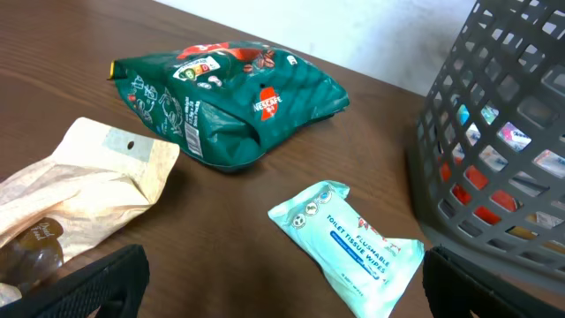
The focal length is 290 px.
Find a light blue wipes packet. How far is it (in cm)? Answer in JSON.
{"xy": [369, 263], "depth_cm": 22.0}
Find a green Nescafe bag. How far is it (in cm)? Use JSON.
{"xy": [224, 96], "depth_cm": 27.5}
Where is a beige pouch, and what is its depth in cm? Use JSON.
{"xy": [77, 194], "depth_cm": 19.2}
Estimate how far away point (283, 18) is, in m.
0.562
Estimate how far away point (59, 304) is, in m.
0.061
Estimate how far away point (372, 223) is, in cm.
30.6
